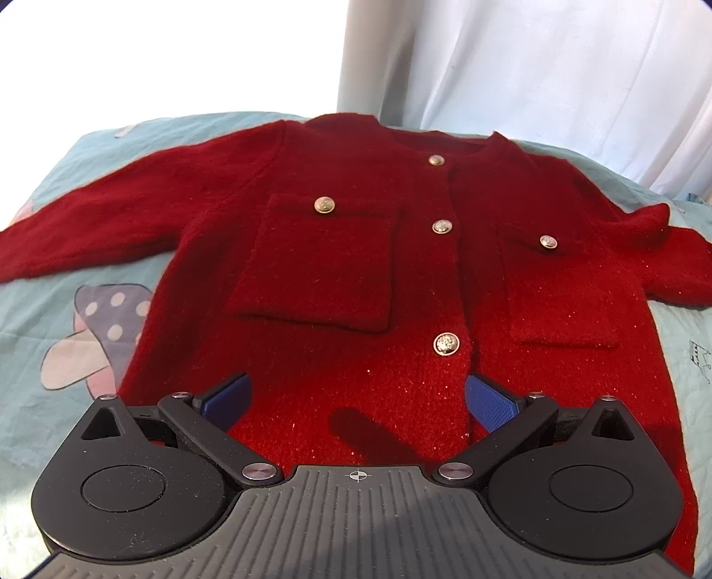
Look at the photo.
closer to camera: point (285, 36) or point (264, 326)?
Point (264, 326).
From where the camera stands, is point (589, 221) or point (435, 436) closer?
Point (435, 436).
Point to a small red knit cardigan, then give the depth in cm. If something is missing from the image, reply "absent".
(338, 267), 24.8 cm
